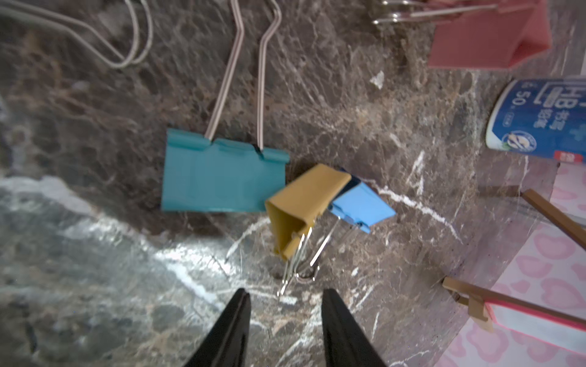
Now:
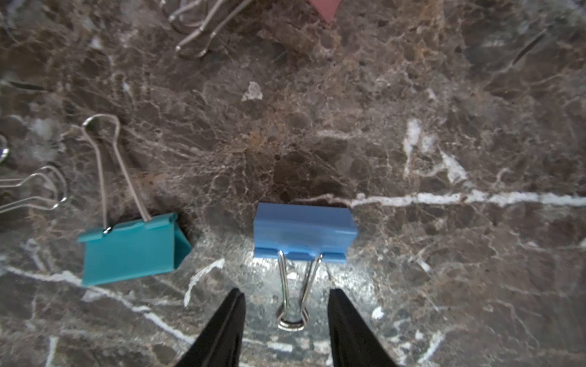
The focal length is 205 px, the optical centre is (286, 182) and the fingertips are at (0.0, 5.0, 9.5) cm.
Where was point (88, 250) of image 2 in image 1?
[170, 157]
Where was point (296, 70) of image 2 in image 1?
[403, 83]
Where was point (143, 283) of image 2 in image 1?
[188, 223]
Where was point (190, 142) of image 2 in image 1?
[321, 89]
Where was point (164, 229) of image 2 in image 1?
[277, 166]
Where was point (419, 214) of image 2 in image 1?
[399, 208]
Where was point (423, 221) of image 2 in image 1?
[398, 214]
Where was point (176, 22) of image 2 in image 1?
out of view
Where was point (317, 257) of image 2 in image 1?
[355, 224]
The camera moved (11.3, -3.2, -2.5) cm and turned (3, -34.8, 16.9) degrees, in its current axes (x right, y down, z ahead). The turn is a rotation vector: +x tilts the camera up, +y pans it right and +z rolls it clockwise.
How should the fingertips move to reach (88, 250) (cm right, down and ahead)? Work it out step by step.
In image 1: (170, 157)
Lens distortion: small
Without the rotation = (170, 157) rotated by (-3, 34.8, -16.9) degrees = (303, 184)
Parallax in x = 303 - 88 = 215 px
Pixels from centre = 303 - 286 = 17 px
Depth = (focal length * move right - pixels from centre * move ahead) / parallax = (205 * 11.3 - 17 * (-2.5)) / 215 = (2316.5 - (-42.5)) / 215 = 2359 / 215 = 11.0 cm
Right of the camera ~ -10.6 cm
Down from the camera ~ 3.4 cm
From the fingertips = (right, down, depth) - fingertips = (-10.6, 3.4, 11.0) - (0.0, 5.0, 9.5) = (-10.6, -1.6, 1.5) cm
Is that point where the fingertips would close? no
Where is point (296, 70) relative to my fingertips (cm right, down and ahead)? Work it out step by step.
In image 1: (403, 83)
Lens distortion: small
Without the rotation = (403, 83) rotated by (-3, 34.8, -16.9) degrees = (606, -57)
Parallax in x = 606 - 296 = 310 px
Pixels from centre = 606 - 286 = 320 px
Depth = (focal length * move right - pixels from centre * move ahead) / parallax = (205 * 11.3 - 320 * (-2.5)) / 310 = (2316.5 - (-800)) / 310 = 3116.5 / 310 = 10.1 cm
Right of the camera ~ 0.5 cm
Down from the camera ~ -5.2 cm
From the fingertips = (right, down, depth) - fingertips = (0.5, -5.2, 10.1) - (0.0, 5.0, 9.5) = (0.5, -10.2, 0.6) cm
Is that point where the fingertips would close? no
